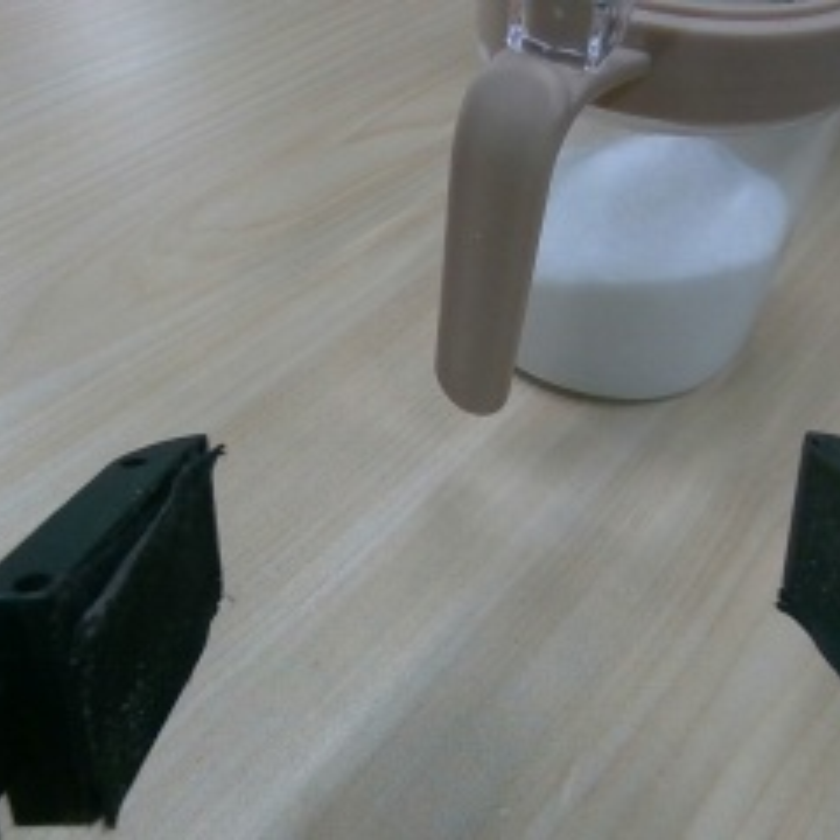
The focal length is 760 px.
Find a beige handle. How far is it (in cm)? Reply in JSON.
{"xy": [530, 96], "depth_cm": 11.8}
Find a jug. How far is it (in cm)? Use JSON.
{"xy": [621, 208], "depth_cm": 15.3}
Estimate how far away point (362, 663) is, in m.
0.149
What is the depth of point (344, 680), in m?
0.147
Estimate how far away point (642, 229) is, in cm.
15.6
